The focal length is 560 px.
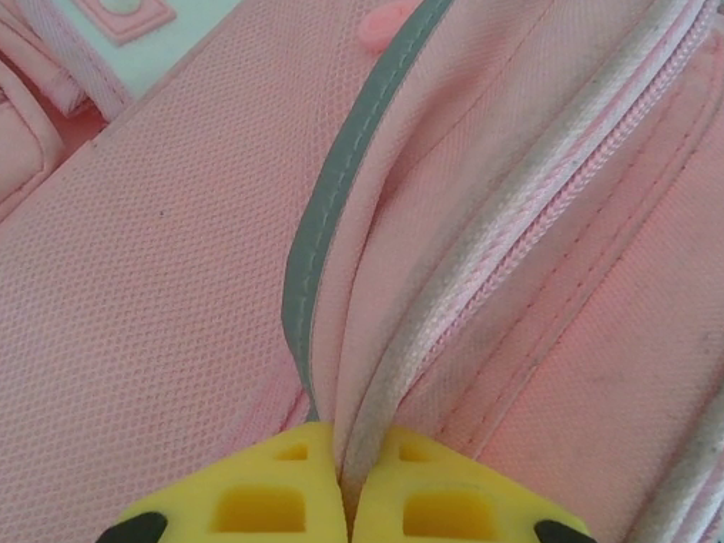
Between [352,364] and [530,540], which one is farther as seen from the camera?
[352,364]

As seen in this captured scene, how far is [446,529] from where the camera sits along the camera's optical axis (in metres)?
0.07

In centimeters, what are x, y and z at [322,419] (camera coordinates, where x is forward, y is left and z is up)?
(8.8, 0.6, -2.4)

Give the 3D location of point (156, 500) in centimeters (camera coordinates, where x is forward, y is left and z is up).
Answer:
(6.6, 2.5, -2.8)

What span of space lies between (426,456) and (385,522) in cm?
1.7

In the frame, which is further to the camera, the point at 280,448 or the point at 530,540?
the point at 280,448

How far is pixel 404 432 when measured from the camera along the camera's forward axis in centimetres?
8.5

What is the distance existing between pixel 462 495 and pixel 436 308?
0.96 inches

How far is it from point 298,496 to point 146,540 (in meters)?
0.02

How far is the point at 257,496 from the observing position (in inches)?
2.75

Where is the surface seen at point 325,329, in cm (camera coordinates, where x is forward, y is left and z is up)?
(9.1, 0.6, -1.0)

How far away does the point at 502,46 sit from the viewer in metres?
0.10

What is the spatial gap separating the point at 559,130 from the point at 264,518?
6.9 centimetres

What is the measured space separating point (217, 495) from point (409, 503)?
0.02 metres

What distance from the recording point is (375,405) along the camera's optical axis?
0.251 ft

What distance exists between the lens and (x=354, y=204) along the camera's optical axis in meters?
0.09

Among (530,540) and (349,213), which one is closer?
(530,540)

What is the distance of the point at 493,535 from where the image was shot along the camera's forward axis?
62 millimetres

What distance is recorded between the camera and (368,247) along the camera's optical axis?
3.69 inches

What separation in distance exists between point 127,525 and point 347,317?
4.3cm

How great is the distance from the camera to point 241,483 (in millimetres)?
70
